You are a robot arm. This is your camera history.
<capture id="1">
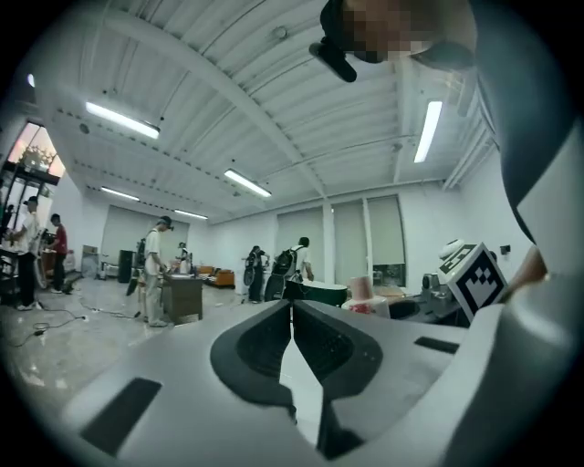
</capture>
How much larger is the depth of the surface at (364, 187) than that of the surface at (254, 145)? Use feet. 3.4 ft more distance.
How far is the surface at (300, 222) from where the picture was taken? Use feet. Depth: 13.5 ft.
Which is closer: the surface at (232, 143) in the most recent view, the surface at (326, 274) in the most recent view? The nearer one is the surface at (232, 143) in the most recent view.
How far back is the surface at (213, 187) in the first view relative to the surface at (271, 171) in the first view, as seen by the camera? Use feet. The surface at (213, 187) in the first view is farther by 1.6 ft.
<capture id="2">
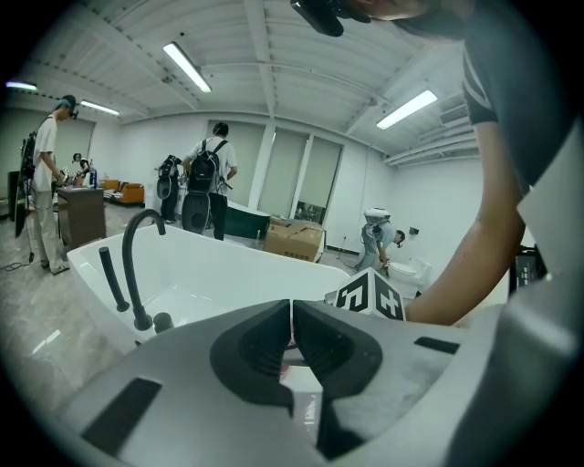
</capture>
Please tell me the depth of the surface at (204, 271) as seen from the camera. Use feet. Around 2.9 ft.
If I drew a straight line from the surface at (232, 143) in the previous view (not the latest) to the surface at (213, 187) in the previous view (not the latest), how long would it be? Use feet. About 5.7 ft, straight-line.
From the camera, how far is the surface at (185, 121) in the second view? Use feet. That's 8.4 ft.
